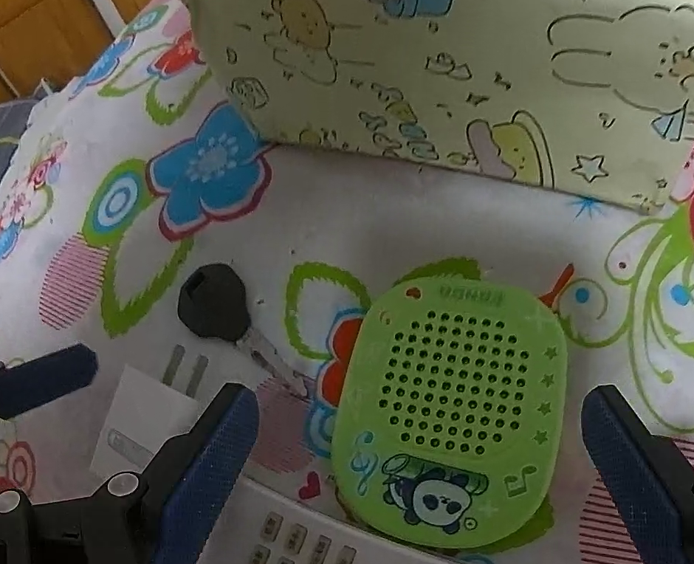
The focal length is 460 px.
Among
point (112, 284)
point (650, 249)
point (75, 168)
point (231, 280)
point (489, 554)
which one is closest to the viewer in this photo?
point (489, 554)

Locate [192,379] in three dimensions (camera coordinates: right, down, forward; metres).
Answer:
(-0.064, 0.039, 0.177)

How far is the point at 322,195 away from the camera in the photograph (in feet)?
0.660

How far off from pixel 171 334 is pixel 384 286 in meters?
0.096

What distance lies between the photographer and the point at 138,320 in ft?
0.648

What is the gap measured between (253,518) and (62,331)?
0.154 m

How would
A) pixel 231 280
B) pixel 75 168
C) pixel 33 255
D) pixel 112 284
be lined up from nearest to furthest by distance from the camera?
pixel 231 280 < pixel 112 284 < pixel 33 255 < pixel 75 168

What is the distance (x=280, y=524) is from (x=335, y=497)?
0.080 feet

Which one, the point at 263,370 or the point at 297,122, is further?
the point at 297,122

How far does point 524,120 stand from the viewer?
0.140 meters

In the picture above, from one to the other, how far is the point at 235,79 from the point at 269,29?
4.2 cm

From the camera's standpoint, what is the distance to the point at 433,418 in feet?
0.453

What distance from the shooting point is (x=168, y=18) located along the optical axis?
1.152 feet

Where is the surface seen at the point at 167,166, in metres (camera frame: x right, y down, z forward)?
(-0.105, -0.064, 0.242)

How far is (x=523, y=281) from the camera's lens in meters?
0.160

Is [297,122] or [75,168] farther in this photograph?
[75,168]

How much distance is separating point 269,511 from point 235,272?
0.103 metres

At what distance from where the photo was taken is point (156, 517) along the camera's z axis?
0.069 metres

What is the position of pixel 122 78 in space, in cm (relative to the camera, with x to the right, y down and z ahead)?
(-19.1, -16.1, 31.5)

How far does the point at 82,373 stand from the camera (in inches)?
6.78

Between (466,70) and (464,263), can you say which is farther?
(464,263)

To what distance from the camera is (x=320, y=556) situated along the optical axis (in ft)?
0.386

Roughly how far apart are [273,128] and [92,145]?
168mm
